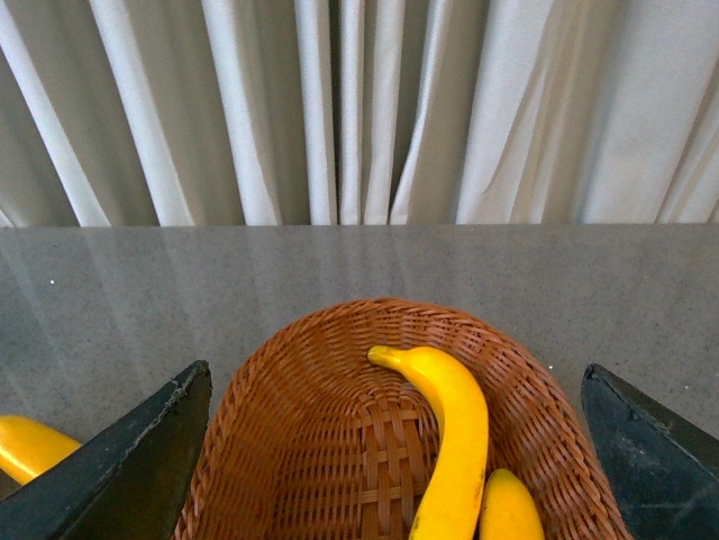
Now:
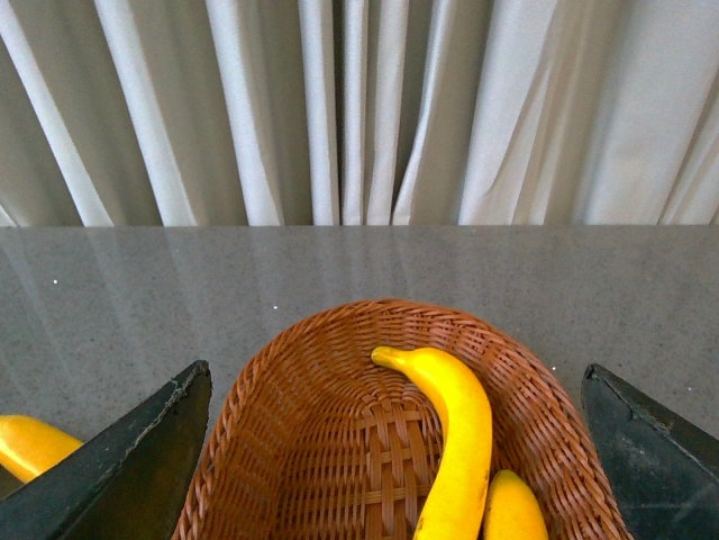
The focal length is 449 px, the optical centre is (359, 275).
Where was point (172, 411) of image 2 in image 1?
on the gripper
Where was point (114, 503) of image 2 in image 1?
on the gripper
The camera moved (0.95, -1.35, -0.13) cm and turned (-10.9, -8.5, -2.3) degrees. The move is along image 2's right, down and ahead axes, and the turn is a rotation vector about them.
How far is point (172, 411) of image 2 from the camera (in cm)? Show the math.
In image 1: it moves with the camera, so can't triangulate
Estimated depth: about 8.1 cm
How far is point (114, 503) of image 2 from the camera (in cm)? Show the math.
In image 1: it moves with the camera, so can't triangulate
Estimated depth: about 6.6 cm
